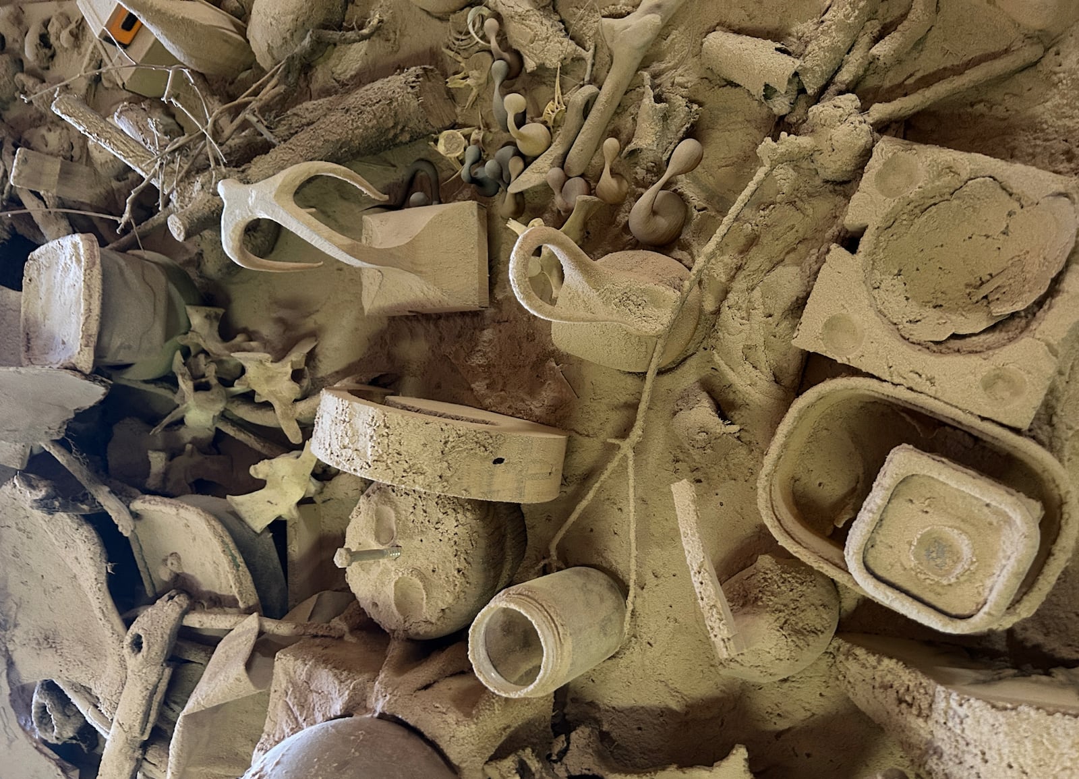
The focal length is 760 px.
**Question:** Does the cast plaster form at (941, 541) sit beyond the 1100 millimetres mark from the camera? (yes/no)
**Answer:** no

**Question:** If you stretched a string from pixel (643, 658) straight to the cast plaster form at (941, 541), how long would it be? Report lengths in millimetres.
**Answer:** 379 millimetres

**Question:** Where along the depth axis is pixel (649, 290), counting from the camera? Report lengths in millimetres.
**Answer:** 731 millimetres

**Question:** Does pixel (951, 374) lie farther from the camera than pixel (643, 658)? (yes/no)
**Answer:** no

**Question:** I'd like the distance from the camera to pixel (1010, 36). Report lengths in millimetres.
**Answer:** 696 millimetres

**Question:** What's the as-the-crow-flies distance from pixel (951, 374) to pixel (649, 290)? Report lengths in millimetres.
**Answer:** 269 millimetres

